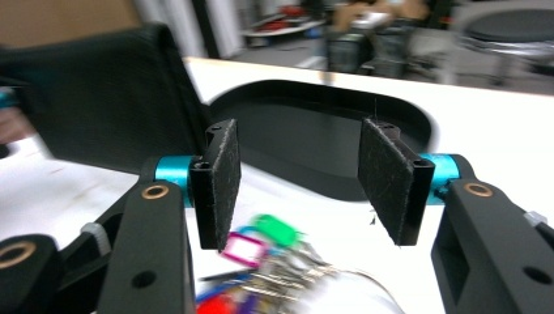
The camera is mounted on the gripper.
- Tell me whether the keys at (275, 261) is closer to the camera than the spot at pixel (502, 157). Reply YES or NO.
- YES
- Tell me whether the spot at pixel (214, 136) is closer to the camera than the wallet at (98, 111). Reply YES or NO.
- YES
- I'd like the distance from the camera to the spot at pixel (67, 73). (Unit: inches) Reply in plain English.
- Along the camera's viewing axis, the spot at pixel (67, 73) is 8 in out.
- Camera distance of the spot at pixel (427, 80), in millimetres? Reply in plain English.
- The camera sees the spot at pixel (427, 80) at a depth of 1799 mm.
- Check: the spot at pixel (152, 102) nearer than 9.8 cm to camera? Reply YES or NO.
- NO
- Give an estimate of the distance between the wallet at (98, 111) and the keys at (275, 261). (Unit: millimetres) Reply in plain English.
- In the real scene, the wallet at (98, 111) and the keys at (275, 261) are separated by 169 mm, point to point.
